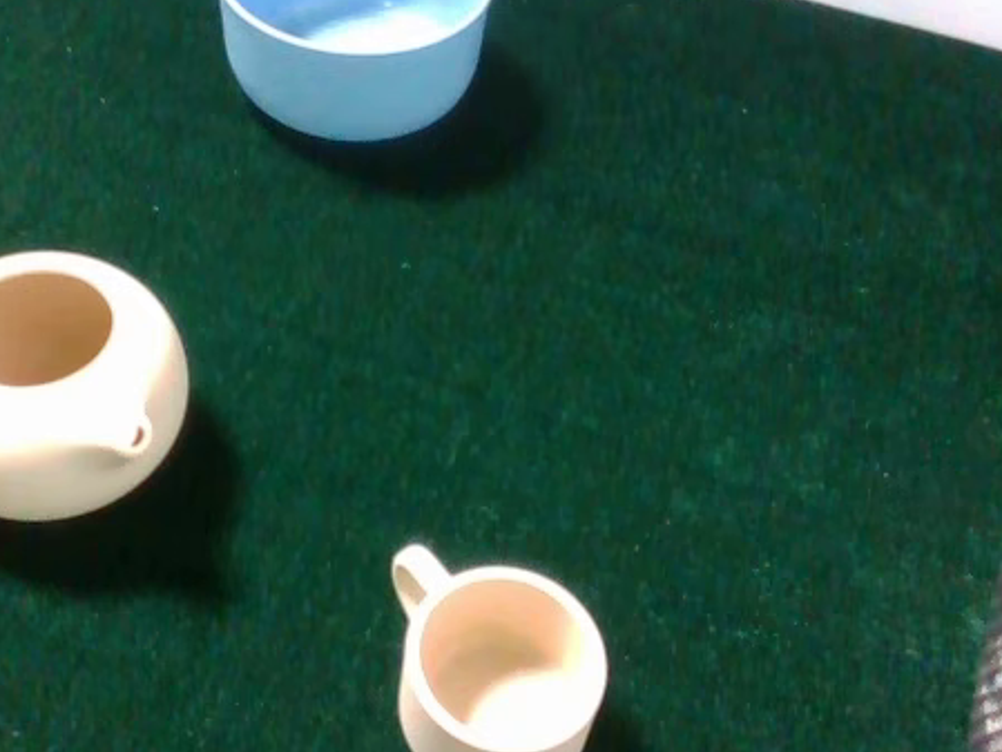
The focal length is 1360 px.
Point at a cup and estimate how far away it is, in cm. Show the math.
Location: (505, 661)
Opposite edges: (400, 677), (605, 665)
Apparent size = sqrt((605 - 400)^2 + (677 - 665)^2) = 205 px
Actual size ≈ 5.6 cm
Distance from the camera = focal length * actual size / apparent size = 1360 * 5.6 / 205 = 37.2 cm
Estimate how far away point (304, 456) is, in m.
0.461
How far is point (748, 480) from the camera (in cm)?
46.8
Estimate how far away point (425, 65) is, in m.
0.527
